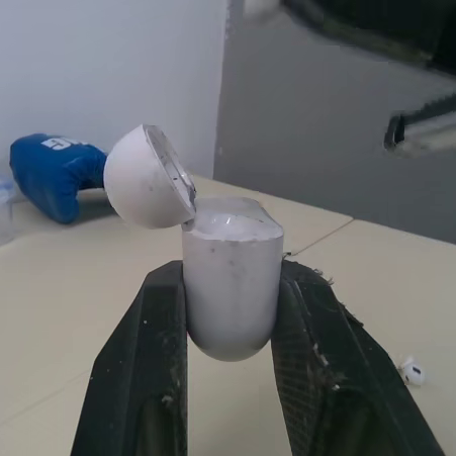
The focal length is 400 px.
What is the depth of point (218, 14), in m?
0.805
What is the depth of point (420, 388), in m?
0.280
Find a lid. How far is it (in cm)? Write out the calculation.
Location: (150, 188)
Opposite edges: (121, 140), (171, 225)
Size in the image = √((171 - 121)² + (225 - 140)²) = 99 px
Actual size ≈ 1.9 cm
Distance = focal length · actual size / size in the image = 400 · 1.9 / 99 = 7.7 cm
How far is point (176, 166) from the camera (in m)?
0.077
